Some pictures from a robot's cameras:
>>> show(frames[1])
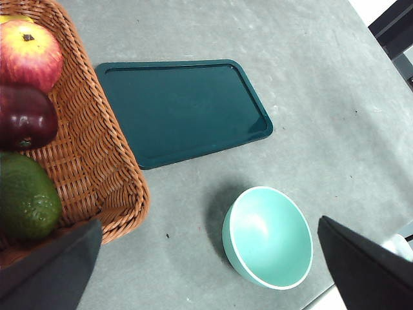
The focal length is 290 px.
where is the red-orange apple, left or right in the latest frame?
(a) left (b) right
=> a
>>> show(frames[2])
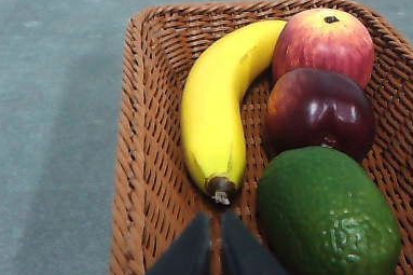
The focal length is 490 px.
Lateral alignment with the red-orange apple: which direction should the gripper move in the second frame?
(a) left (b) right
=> b
